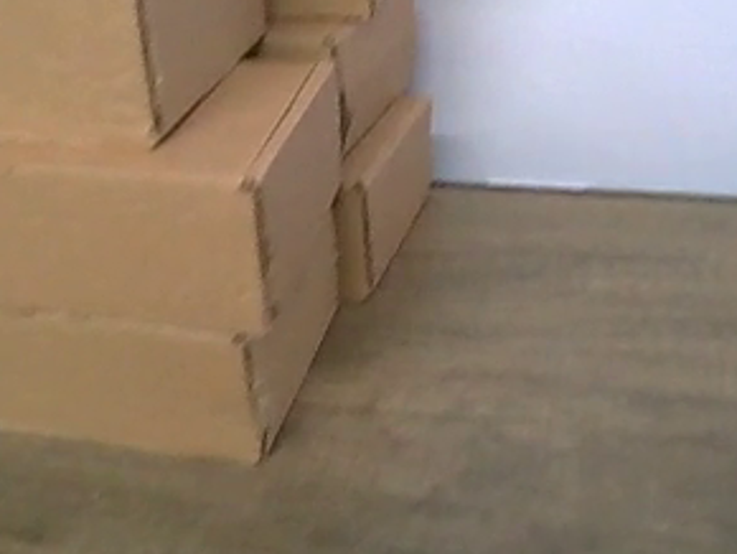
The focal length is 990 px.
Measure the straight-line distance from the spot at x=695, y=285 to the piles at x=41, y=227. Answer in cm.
Roughly 26.2cm
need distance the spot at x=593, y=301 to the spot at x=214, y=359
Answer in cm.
Roughly 16.8cm
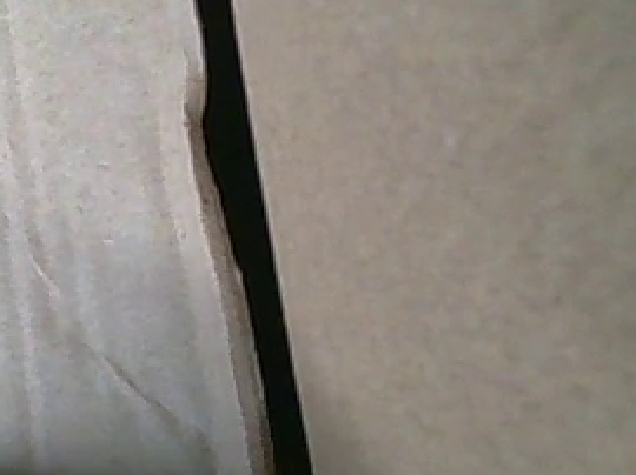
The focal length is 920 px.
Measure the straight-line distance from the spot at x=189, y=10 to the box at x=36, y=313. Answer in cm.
Roughly 3.6cm
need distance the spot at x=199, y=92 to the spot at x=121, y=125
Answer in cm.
Roughly 0.9cm
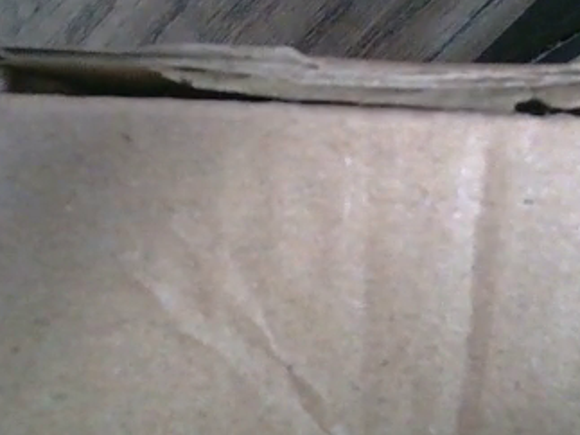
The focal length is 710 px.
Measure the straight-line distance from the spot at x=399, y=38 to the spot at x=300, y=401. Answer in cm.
Roughly 11.5cm
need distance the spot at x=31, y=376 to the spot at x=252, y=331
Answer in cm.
Roughly 1.4cm
